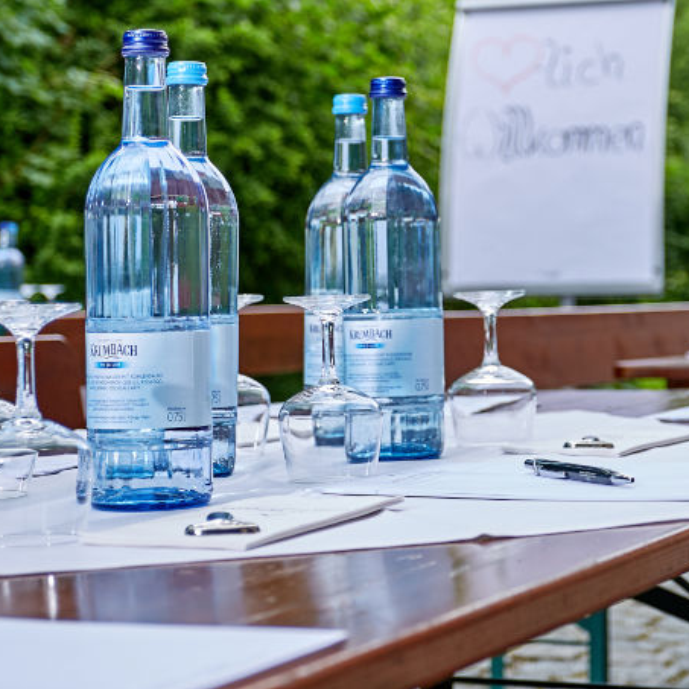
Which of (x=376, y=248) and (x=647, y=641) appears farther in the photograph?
(x=647, y=641)

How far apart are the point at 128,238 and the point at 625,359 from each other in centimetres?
260

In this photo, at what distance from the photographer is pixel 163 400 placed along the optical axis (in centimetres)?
116

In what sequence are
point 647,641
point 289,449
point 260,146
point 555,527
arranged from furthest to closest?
point 260,146 → point 647,641 → point 289,449 → point 555,527

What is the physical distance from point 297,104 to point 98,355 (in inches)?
262

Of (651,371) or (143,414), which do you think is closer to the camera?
(143,414)

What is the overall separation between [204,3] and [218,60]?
1.14 feet

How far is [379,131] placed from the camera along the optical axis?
157 centimetres

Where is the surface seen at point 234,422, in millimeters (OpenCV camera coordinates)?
(-97, 69, 1487)

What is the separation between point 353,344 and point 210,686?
837 millimetres

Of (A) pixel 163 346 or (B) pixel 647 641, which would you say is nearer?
(A) pixel 163 346

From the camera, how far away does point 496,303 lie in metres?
1.67

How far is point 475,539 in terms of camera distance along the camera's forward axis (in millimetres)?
1073

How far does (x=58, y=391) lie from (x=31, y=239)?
4.77m

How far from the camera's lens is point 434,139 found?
9.06 metres

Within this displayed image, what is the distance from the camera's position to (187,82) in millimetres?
1397

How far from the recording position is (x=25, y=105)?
275 inches

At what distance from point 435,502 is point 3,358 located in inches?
46.5

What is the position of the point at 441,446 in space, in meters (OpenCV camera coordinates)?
(0.09, 0.10, 1.59)

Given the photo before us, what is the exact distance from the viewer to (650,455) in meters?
1.60

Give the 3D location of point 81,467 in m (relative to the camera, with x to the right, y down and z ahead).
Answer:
(-0.17, 0.08, 1.08)

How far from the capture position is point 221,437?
1.47 metres

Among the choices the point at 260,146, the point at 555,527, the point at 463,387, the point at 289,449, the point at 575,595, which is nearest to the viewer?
the point at 575,595
